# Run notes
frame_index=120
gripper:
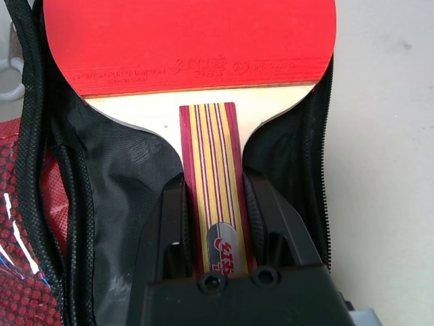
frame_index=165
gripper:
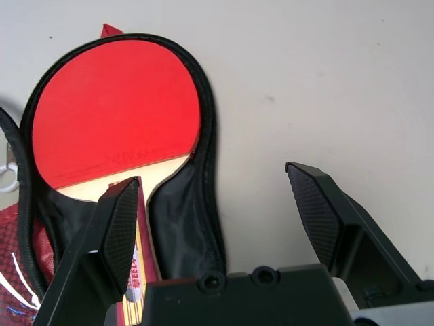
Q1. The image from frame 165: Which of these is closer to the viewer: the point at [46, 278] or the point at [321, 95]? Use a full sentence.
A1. In the comparison between the point at [46, 278] and the point at [321, 95], the closer to the camera is the point at [46, 278].

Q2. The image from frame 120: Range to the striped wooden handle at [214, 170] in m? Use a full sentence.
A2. The striped wooden handle at [214, 170] is at a depth of 0.104 m.

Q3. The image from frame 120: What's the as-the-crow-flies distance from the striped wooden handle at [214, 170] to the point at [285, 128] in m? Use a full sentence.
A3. As the crow flies, the striped wooden handle at [214, 170] to the point at [285, 128] is 0.055 m.

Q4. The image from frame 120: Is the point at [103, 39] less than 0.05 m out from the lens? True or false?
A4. False.

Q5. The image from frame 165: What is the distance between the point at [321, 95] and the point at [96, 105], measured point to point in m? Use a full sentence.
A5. A straight line from the point at [321, 95] to the point at [96, 105] would be 0.187 m long.

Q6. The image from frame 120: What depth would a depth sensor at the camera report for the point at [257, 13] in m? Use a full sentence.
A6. Seen from the camera, the point at [257, 13] lies at a depth of 0.118 m.

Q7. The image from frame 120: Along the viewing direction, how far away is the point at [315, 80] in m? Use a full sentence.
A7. Relative to the camera, the point at [315, 80] sits at a depth of 0.122 m.

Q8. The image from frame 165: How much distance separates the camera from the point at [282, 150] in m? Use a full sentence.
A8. The depth at the point at [282, 150] is 0.212 m.

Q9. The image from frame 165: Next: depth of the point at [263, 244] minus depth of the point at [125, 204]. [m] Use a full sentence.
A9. The extra depth of the point at [263, 244] over the point at [125, 204] is 0.085 m.

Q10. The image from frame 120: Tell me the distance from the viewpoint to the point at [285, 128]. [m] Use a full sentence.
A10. In camera coordinates, the point at [285, 128] has a depth of 0.138 m.

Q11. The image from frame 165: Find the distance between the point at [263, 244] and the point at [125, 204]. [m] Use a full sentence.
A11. As the crow flies, the point at [263, 244] to the point at [125, 204] is 0.119 m.

